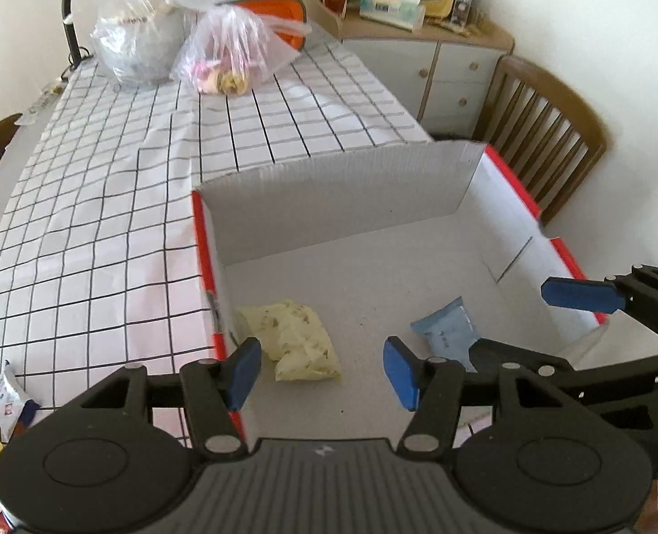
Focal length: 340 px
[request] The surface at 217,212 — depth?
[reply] 10.5 inches
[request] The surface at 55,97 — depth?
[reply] 21.1 inches
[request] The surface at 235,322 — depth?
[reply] 10.4 inches
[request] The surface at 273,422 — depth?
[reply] 9.9 inches
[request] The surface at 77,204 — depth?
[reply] 14.1 inches
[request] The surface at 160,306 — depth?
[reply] 11.7 inches
